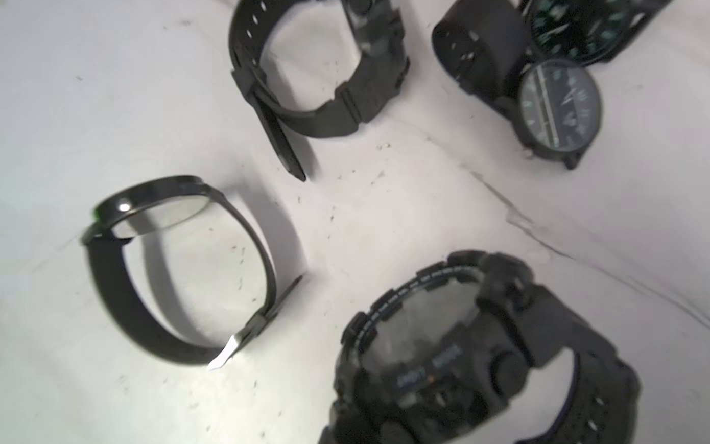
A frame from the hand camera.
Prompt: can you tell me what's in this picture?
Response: several dark wristwatches are spread out on a pale, marble-like surface, some of them cut off by the edges of the photo.

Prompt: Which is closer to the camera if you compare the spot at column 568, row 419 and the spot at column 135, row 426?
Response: spot at column 568, row 419

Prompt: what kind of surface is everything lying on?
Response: it's a pale, whitish surface with thin darker veins or cracks, a bit like marble.

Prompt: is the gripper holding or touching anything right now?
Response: no gripper can be seen in the picture, and nothing appears to be held.

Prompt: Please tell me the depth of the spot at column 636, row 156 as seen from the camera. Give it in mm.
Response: 160

